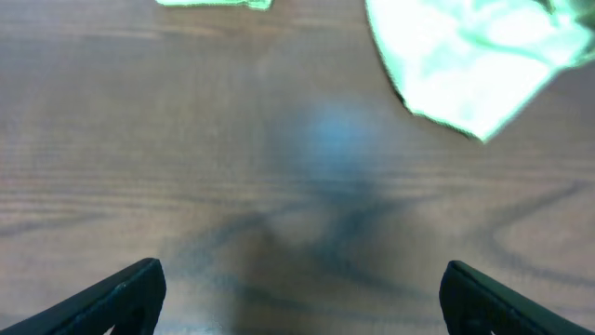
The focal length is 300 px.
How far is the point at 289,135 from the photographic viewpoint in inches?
9.66

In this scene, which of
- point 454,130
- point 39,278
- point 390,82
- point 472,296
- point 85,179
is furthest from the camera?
point 390,82

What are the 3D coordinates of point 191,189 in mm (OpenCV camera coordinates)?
(-80, 16, 224)

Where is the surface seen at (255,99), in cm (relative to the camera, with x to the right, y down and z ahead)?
(-3.9, -6.0, 26.2)

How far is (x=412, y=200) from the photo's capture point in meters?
0.221

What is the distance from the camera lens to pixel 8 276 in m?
0.195

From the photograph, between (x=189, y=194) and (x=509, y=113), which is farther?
(x=509, y=113)

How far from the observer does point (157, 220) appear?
0.213 m

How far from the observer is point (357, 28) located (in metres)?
0.304

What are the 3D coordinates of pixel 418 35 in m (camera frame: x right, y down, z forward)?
(0.119, -0.132, 0.300)

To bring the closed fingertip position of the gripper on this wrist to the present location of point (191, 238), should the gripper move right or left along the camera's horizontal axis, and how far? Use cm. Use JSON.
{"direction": "left", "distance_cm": 7.3}

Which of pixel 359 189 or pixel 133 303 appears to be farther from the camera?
pixel 359 189

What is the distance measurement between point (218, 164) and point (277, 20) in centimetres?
17.0

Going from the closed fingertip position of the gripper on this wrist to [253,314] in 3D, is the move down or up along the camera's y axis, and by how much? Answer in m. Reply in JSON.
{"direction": "down", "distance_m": 0.057}

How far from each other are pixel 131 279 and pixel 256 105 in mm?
198

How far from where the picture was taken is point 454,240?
208 mm

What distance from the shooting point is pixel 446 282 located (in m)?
0.092

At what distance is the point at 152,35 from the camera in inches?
11.69

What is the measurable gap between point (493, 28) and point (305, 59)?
0.650 feet

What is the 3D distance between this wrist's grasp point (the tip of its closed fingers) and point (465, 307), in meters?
0.048

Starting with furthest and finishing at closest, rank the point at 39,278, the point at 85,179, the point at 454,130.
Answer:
the point at 454,130, the point at 85,179, the point at 39,278

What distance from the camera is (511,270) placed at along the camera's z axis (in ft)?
0.652

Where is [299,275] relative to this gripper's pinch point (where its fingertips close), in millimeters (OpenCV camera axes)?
(1, 37, 101)

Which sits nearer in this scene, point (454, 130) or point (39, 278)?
point (39, 278)

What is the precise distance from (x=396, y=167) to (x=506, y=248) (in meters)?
0.092

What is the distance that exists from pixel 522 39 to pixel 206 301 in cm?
36.9

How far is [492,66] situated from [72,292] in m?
0.382
